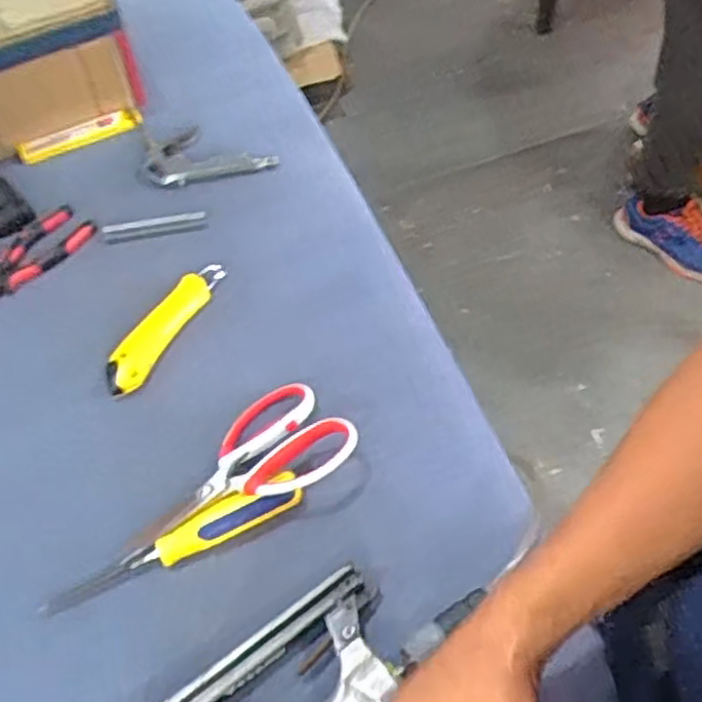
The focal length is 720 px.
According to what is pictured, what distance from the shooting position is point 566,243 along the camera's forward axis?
65.70 inches

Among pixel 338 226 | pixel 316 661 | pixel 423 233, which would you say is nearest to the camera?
pixel 316 661

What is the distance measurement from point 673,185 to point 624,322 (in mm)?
300

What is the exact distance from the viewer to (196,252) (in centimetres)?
71.9

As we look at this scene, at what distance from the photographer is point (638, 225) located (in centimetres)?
153.8

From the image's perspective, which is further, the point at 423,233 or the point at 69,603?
the point at 423,233

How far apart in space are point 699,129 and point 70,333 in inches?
47.59

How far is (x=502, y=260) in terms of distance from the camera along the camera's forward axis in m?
1.659

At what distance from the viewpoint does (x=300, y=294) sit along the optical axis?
70.2 centimetres

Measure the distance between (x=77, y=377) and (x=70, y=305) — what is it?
0.079 metres

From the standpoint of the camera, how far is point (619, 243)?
1.687 m

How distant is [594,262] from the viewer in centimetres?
165.4

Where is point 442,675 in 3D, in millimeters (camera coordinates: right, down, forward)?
(45, 158, 352)

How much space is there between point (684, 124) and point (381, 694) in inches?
48.28

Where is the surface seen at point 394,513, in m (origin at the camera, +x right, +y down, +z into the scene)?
(0.034, 0.127, 0.564)

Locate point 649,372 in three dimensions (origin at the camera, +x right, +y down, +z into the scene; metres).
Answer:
(0.610, 0.043, 1.479)

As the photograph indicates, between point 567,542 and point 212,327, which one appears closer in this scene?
point 567,542

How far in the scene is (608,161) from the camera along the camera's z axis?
1824 millimetres

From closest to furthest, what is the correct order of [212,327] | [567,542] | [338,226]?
[567,542]
[212,327]
[338,226]

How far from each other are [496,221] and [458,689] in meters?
1.497

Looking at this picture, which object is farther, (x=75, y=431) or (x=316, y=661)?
(x=75, y=431)

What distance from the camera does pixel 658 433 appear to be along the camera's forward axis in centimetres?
35.9

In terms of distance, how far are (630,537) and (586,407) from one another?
115.0 cm
